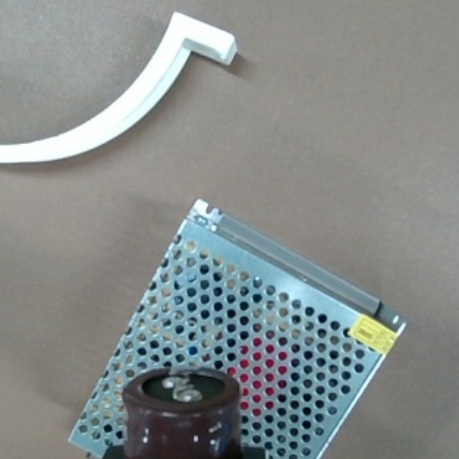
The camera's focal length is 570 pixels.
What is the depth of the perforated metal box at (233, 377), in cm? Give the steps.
Actual span ≈ 9.9 cm
Opposite edges: (129, 319), (335, 435)
Apparent span = √((335 − 129)² + (435 − 319)²) = 236 px
Depth = focal length × actual span / apparent span = 570 × 9.9 / 236 = 23.9 cm
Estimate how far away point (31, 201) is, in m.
0.261
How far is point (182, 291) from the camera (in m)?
0.228
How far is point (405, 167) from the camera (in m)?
0.254
